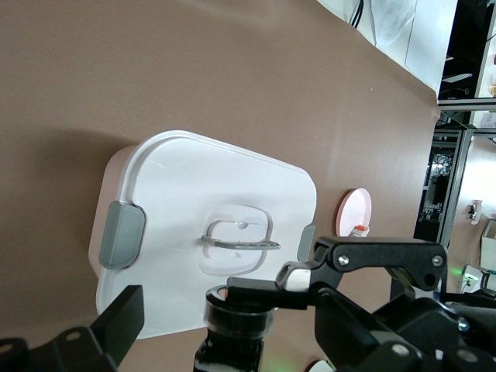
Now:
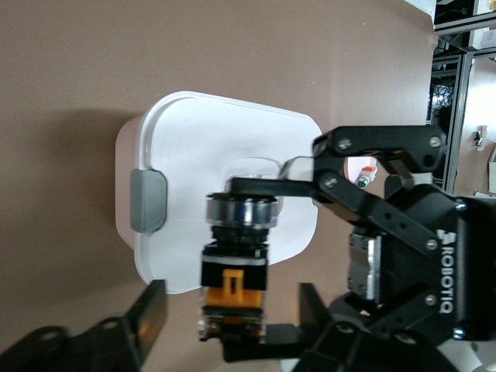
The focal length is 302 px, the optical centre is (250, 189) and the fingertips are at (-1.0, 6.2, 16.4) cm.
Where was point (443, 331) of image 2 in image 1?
out of view
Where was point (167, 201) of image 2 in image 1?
[143, 238]
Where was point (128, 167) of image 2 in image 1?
[110, 196]
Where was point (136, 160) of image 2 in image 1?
[119, 192]
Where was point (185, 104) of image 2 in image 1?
[179, 143]
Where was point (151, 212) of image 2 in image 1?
[123, 248]
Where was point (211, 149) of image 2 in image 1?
[199, 192]
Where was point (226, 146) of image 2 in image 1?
[215, 191]
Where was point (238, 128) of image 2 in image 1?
[230, 173]
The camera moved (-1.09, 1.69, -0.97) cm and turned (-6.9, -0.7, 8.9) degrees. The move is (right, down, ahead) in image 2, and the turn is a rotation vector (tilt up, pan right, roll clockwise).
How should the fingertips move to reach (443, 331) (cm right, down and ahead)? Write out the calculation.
In image 1: out of view, so can't triangulate
Depth ≈ 14.7 cm
Right of the camera = (x − centre x) × depth / focal length = (443 − 250) × 14.7 / 302 = 9.4 cm
Down from the camera = (y − centre y) × depth / focal length = (331 − 189) × 14.7 / 302 = 6.9 cm
Offset = (right, down, depth) − fingertips = (9.4, 6.9, 14.7) − (-1.0, 6.2, 16.4) = (10.4, 0.7, -1.7) cm
Would closing now pinch that exact spot? no
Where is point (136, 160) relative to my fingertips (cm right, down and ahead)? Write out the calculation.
In image 1: (119, 192)
Lens distortion: small
Corrected for the turn = (119, 192) rotated by (6.9, 0.7, -8.9) degrees = (122, 176)
Parallax in y = 176 − 160 = 16 px
Pixels from centre = 176 − 189 = -13 px
Depth = (focal length × move down − pixels from centre × move ahead) / parallax = (302 × 1.69 − (-13) × (-0.97)) / 16 = (510.38 − 12.61) / 16 = 497.77 / 16 = 31.1 cm
Right of the camera = (x − centre x) × depth / focal length = (136 − 250) × 31.1 / 302 = -11.7 cm
Down from the camera = (y − centre y) × depth / focal length = (160 − 189) × 31.1 / 302 = -3.0 cm
Offset = (right, down, depth) − fingertips = (-11.7, -3.0, 31.1) − (-1.0, 6.2, 16.4) = (-10.7, -9.2, 14.7) cm
Would closing now pinch that exact spot? no
